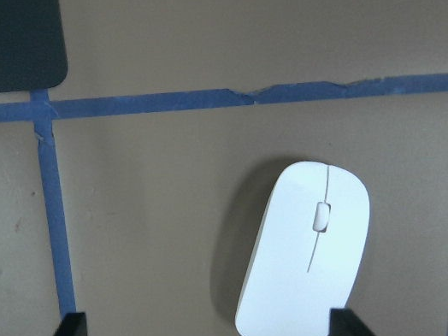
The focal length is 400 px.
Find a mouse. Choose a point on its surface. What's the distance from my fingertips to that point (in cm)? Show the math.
Where the fingertips would meet: at (206, 322), depth ≈ 16.0 cm
Mouse: at (306, 256), depth ≈ 21.0 cm
Forward = object depth − fingertip depth = 21.0 − 16.0 = 5.0 cm
Right of the fingertips ≈ 5.7 cm
Down from the fingertips ≈ -1.6 cm
Distance = √(forward² + right² + down²) = √(5.0² + 5.7² + (-1.6)²) = 7.7 cm
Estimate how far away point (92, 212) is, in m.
0.23
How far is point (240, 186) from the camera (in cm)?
22.5
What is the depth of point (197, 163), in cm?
22.1
